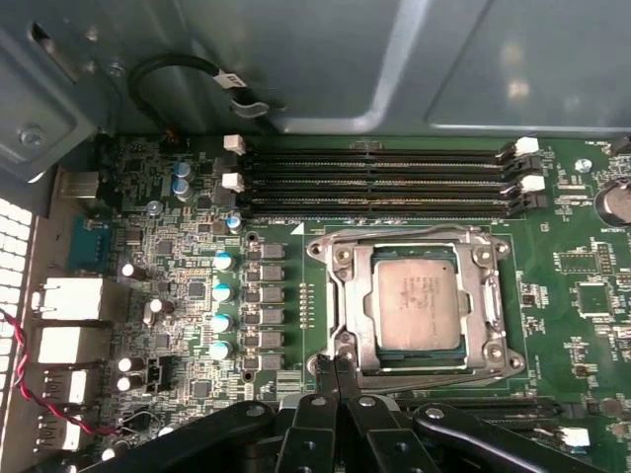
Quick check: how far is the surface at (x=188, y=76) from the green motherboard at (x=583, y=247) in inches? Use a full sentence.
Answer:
The estimated distance from the green motherboard at (x=583, y=247) to the surface at (x=188, y=76) is 8.3 inches.
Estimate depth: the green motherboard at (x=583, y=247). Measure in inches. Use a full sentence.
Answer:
From the lens, the green motherboard at (x=583, y=247) is about 8.0 inches away.
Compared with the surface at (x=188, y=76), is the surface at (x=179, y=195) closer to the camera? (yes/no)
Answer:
No
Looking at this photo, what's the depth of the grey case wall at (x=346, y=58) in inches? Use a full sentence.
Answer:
The range from the camera to the grey case wall at (x=346, y=58) is 6.5 inches.
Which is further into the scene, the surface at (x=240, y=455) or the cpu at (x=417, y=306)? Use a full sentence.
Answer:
Between the cpu at (x=417, y=306) and the surface at (x=240, y=455), the one that lies farther from the camera is the cpu at (x=417, y=306).
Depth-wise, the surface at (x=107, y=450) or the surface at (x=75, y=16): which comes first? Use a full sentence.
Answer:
In this photo, of the surface at (x=107, y=450) and the surface at (x=75, y=16), the one closer to the camera is the surface at (x=75, y=16).
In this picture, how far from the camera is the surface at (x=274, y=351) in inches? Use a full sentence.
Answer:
In this image, the depth of the surface at (x=274, y=351) is roughly 7.2 inches.
